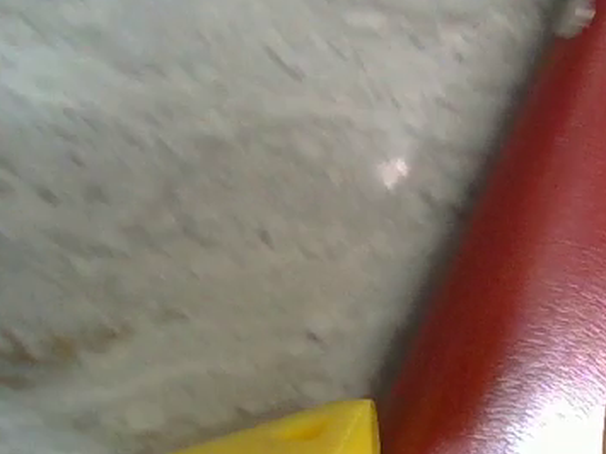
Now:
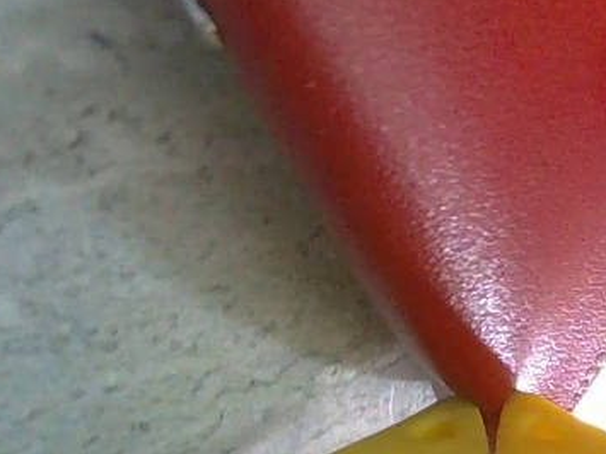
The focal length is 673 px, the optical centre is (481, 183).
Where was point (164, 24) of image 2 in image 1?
[347, 320]
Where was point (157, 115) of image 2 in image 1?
[340, 371]
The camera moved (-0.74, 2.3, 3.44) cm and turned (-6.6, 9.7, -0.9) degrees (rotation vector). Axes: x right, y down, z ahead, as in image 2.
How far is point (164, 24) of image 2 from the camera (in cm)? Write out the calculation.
Match in image 1: (347, 320)
Lens distortion: small
Without the rotation = (347, 320) rotated by (6.6, -9.7, 0.9) degrees = (225, 242)
Parallax in y = 242 - 24 = 218 px
Pixels from centre = 242 - 183 = 59 px
Depth = (focal length · move down - pixels from centre · move ahead) / parallax = (673 · 2.3 - 59 · 3.44) / 218 = (1547.9 - 202.96) / 218 = 1344.94 / 218 = 6.2 cm
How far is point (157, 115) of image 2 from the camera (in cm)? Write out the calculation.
Match in image 1: (340, 371)
Lens distortion: small
Without the rotation = (340, 371) rotated by (6.6, -9.7, 0.9) degrees = (218, 294)
Parallax in y = 294 - 115 = 179 px
Pixels from centre = 294 - 183 = 111 px
Depth = (focal length · move down - pixels from centre · move ahead) / parallax = (673 · 2.3 - 111 · 3.44) / 179 = (1547.9 - 381.84) / 179 = 1166.06 / 179 = 6.5 cm
